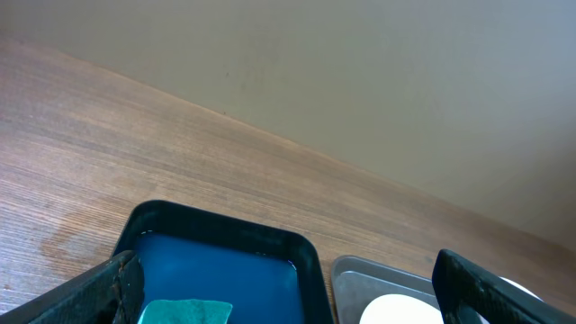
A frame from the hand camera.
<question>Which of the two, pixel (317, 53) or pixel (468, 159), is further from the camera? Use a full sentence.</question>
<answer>Of the two, pixel (317, 53) and pixel (468, 159), the farther is pixel (468, 159).</answer>
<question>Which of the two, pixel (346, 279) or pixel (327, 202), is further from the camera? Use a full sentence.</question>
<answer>Of the two, pixel (346, 279) and pixel (327, 202), the farther is pixel (327, 202).</answer>
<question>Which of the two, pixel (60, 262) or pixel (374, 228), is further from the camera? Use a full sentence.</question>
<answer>Of the two, pixel (60, 262) and pixel (374, 228), the farther is pixel (374, 228).</answer>
